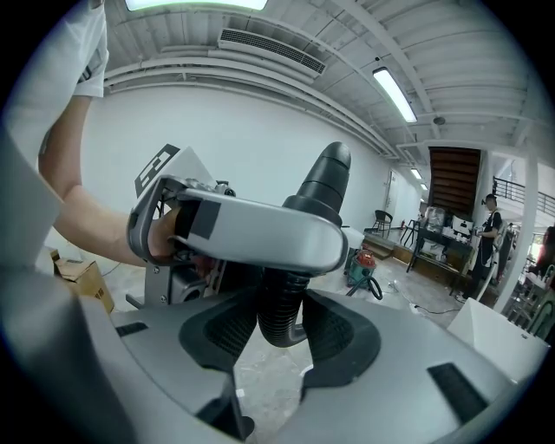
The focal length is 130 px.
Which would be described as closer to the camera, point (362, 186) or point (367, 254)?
point (367, 254)

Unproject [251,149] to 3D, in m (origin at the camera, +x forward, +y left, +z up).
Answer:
(1.745, 0.411, 1.081)

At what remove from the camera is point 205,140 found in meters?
1.466

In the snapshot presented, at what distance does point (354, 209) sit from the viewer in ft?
9.708

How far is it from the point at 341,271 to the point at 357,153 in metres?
2.630

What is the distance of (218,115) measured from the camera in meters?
1.424

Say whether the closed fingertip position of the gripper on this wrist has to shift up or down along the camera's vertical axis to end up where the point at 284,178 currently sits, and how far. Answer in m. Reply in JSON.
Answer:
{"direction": "up", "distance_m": 0.789}

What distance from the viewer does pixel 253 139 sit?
67.43 inches

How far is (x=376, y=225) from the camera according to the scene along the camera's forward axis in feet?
11.774

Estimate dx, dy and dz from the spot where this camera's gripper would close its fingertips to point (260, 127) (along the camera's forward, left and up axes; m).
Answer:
(1.593, 0.272, 1.486)

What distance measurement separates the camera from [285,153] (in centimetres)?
195.7

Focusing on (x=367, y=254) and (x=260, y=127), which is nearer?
(x=367, y=254)

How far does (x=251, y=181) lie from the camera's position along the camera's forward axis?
187.6cm

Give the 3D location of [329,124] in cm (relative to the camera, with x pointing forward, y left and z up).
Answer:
(212.1, -99.5, 194.9)

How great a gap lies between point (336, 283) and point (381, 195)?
3.413 meters

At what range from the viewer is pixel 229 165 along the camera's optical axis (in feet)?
5.551

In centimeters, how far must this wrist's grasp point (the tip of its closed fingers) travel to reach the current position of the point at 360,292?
181.8

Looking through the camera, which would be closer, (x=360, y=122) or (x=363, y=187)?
(x=360, y=122)

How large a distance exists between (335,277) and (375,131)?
3052 mm

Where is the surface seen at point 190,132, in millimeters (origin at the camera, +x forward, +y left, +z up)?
(1347, 1191, 1226)

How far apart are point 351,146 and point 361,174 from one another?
28.26 inches

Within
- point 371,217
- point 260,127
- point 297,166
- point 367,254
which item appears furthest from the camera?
point 371,217

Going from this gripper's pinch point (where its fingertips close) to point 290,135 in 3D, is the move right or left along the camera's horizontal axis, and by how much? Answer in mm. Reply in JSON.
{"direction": "right", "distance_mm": 198}

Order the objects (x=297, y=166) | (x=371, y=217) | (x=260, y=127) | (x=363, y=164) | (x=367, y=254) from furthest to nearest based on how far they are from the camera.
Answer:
1. (x=371, y=217)
2. (x=363, y=164)
3. (x=297, y=166)
4. (x=260, y=127)
5. (x=367, y=254)

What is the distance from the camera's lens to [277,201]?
212.8 centimetres

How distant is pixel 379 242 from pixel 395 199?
98.48 inches

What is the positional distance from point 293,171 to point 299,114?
104.3cm
